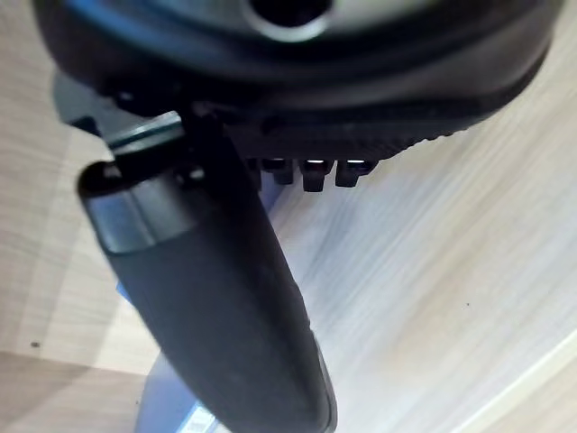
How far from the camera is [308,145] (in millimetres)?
71

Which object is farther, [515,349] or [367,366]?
[367,366]

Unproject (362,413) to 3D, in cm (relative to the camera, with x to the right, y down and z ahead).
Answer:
(3.8, 10.7, 14.9)

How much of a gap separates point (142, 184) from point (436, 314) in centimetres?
14.1

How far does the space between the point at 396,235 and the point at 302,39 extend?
140 mm

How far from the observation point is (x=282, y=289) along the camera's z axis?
0.219 ft

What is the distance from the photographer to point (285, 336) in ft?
0.220

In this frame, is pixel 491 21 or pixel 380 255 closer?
pixel 491 21

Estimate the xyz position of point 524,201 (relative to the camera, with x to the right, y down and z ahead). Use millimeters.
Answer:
(101, -8, 119)

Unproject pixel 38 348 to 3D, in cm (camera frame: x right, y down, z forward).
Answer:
(-37.8, 19.1, 39.4)

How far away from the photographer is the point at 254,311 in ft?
0.201

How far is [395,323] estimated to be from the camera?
151 mm

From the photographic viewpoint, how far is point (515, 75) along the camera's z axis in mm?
56

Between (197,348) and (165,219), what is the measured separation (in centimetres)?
3.3

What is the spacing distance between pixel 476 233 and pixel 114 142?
0.147 meters

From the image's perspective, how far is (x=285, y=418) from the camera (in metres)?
0.075

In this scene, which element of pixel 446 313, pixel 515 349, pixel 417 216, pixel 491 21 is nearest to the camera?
pixel 491 21

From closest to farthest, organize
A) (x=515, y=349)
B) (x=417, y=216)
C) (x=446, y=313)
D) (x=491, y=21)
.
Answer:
(x=491, y=21) < (x=515, y=349) < (x=446, y=313) < (x=417, y=216)

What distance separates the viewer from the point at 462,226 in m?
0.137

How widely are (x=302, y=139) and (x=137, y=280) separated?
0.159 ft

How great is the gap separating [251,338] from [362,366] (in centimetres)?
12.3

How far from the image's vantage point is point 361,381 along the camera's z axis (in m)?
0.157

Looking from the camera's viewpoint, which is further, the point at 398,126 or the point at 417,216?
the point at 417,216
